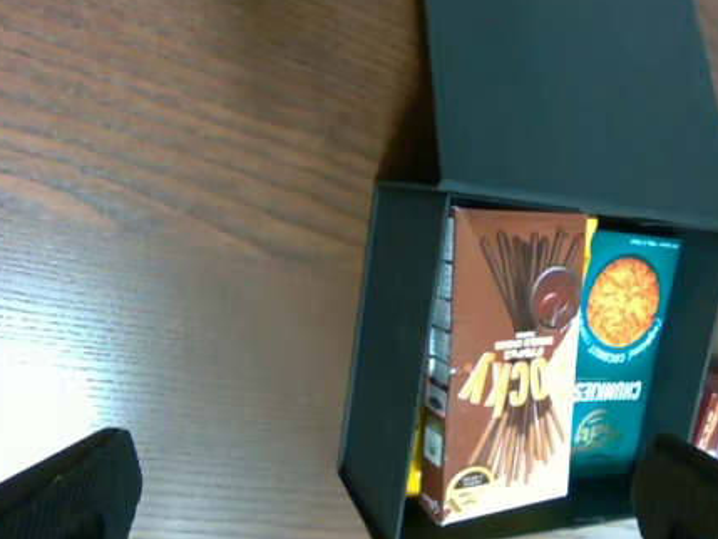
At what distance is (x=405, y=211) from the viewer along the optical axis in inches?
10.83

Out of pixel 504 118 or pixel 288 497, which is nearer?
pixel 504 118

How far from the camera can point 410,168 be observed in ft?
1.03

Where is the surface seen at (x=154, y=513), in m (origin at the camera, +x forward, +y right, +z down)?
(0.305, -0.113, 0.135)

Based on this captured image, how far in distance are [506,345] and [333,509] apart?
0.17 m

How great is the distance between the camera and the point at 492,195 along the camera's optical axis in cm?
24.0

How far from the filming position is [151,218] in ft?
0.90

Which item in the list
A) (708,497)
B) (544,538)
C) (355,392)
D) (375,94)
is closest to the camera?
(708,497)

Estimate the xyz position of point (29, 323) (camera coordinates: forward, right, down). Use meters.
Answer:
(0.266, -0.158, 0.026)

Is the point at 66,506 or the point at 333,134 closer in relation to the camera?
the point at 66,506

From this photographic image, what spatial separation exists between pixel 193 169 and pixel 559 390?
21.4 centimetres

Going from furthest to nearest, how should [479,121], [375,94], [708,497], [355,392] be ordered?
1. [355,392]
2. [375,94]
3. [479,121]
4. [708,497]

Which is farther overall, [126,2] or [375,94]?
[375,94]

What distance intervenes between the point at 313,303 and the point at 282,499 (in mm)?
122

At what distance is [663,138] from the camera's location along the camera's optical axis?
29.1 centimetres

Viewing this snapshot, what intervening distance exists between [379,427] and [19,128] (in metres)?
0.22

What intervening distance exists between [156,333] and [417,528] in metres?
0.17

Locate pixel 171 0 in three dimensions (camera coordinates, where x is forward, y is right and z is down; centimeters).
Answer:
(25.8, -8.8, -12.7)

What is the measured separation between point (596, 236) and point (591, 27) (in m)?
0.12

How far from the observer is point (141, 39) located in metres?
0.26

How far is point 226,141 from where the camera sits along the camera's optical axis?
0.914 ft

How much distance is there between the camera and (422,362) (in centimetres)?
24.8

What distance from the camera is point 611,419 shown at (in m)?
0.34
